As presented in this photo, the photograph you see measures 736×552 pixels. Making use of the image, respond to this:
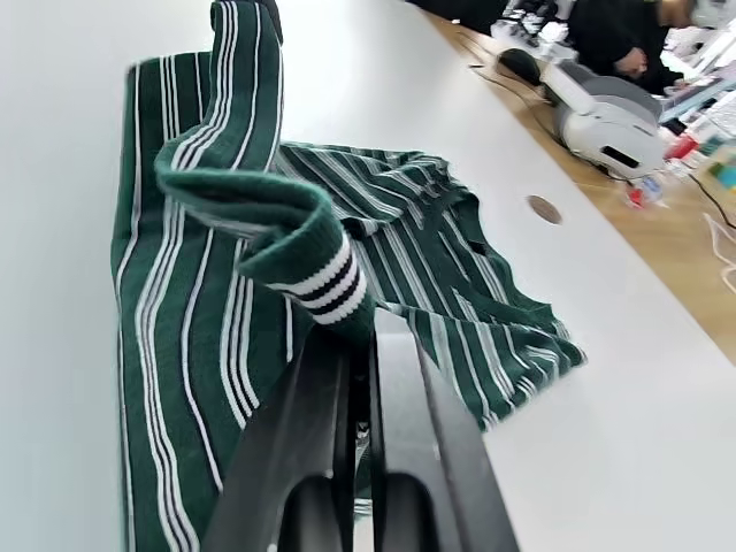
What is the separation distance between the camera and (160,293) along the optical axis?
17.3 cm

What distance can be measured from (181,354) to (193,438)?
0.125 ft

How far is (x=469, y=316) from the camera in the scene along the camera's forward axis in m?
0.249

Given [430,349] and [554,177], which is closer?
[430,349]

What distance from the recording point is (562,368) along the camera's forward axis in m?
0.247

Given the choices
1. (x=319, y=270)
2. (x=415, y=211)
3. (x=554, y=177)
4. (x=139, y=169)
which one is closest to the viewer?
(x=319, y=270)

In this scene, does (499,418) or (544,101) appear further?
(544,101)

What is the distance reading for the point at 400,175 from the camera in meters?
0.312

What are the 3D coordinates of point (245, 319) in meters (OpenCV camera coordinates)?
(-0.060, 0.011, 0.175)

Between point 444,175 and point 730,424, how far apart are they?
1.077 ft

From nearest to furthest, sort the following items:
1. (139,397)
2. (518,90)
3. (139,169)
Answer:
(139,397) < (139,169) < (518,90)

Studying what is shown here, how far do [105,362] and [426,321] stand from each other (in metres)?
0.172

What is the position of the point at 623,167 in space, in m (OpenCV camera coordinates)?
(0.415, -0.208, 0.562)

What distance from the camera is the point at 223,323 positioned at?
0.559 feet

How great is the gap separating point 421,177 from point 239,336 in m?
0.230

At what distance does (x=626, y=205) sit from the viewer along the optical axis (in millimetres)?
505

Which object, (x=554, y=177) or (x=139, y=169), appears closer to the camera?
(x=139, y=169)

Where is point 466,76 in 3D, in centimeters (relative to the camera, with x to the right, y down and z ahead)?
(16.8, -37.0, 58.7)

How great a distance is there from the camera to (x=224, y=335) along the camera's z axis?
0.168m

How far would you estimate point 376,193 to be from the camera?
29.2cm

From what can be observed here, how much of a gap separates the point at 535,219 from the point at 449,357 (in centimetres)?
23.9

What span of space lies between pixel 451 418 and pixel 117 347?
0.523 ft

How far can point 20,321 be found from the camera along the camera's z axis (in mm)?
152
